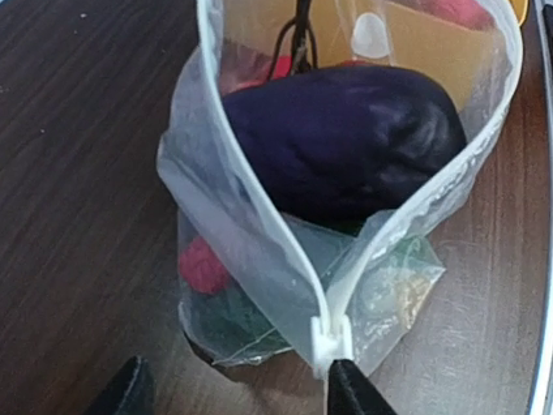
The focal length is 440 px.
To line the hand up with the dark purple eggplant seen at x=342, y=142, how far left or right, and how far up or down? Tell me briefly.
Move 3.9 cm to the right and 2.2 cm up.
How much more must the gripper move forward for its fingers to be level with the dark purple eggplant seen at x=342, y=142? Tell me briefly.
Roughly 8.9 cm.
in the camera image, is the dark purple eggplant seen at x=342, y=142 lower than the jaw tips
No.
